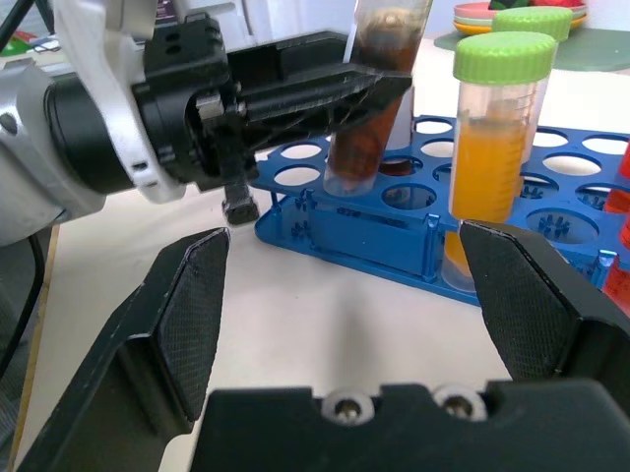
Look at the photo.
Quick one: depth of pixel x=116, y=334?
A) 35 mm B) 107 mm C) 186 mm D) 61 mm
D) 61 mm
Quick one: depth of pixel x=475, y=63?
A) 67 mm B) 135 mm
B) 135 mm
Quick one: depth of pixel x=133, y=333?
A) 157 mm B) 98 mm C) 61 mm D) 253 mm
C) 61 mm
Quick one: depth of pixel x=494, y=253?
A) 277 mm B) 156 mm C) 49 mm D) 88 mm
D) 88 mm
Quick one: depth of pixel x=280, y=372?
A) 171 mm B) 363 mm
A) 171 mm
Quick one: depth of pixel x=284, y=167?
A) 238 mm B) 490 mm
A) 238 mm
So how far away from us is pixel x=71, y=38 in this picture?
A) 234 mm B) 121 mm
B) 121 mm
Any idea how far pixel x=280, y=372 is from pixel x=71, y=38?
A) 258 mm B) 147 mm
B) 147 mm
